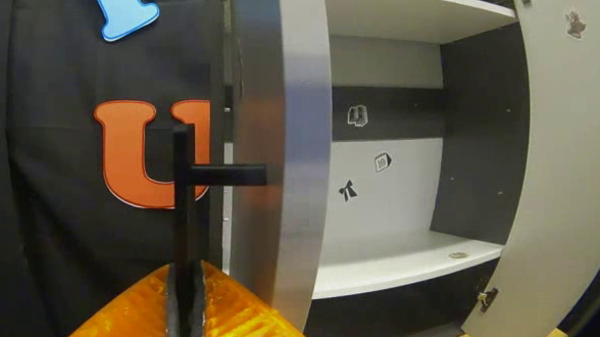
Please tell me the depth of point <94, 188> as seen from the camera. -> 704 millimeters
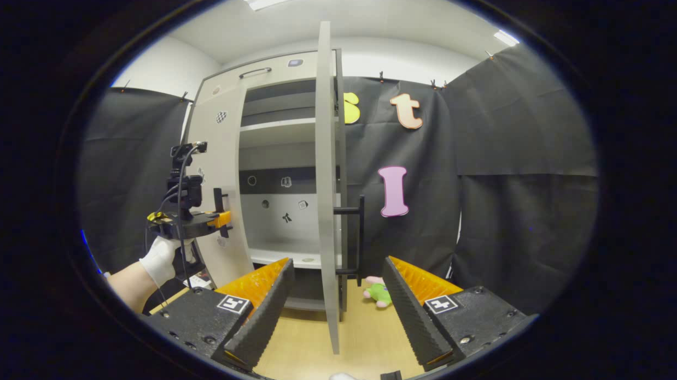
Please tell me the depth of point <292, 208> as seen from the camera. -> 778 millimeters
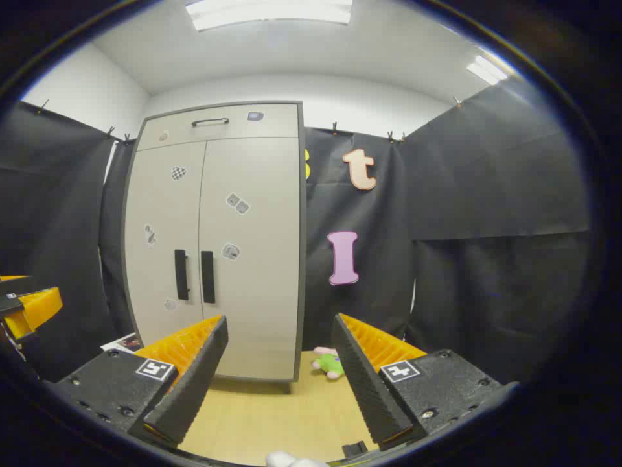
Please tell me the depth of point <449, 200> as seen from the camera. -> 896 millimeters
